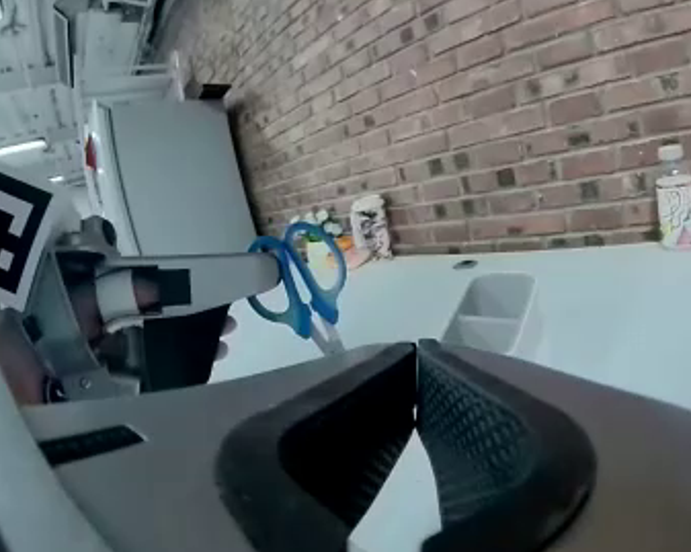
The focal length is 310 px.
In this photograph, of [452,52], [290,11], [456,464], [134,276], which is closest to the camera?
[456,464]

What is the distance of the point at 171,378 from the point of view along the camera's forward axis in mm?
211

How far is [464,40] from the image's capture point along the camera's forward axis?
50.5 cm

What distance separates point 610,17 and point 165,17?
9.209 feet

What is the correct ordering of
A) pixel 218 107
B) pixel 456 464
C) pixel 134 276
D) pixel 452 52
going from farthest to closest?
pixel 218 107 > pixel 452 52 > pixel 134 276 > pixel 456 464

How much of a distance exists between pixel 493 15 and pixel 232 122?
128.2 centimetres

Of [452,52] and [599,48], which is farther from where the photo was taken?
[452,52]

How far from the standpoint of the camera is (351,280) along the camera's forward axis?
32.56 inches

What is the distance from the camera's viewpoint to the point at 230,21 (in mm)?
1116

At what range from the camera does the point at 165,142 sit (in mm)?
1108

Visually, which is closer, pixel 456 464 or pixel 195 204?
pixel 456 464

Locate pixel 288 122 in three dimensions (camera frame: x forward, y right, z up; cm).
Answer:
(106.0, -23.2, 54.9)

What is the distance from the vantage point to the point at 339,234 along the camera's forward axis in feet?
3.32

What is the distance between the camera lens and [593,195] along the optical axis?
47.0 cm

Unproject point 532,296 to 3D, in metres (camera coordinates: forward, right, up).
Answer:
(0.310, 0.203, -0.032)

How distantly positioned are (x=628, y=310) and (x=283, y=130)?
1161 mm

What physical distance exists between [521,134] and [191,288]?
24.89 inches

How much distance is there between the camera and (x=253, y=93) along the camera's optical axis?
45.74 inches

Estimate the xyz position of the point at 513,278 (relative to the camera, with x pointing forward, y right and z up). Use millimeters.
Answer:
(350, 203, -11)

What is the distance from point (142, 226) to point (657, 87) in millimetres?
1535

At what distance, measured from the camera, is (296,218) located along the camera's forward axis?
48.28 inches

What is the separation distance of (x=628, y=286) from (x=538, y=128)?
13.98 inches

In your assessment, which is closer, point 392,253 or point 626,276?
point 626,276
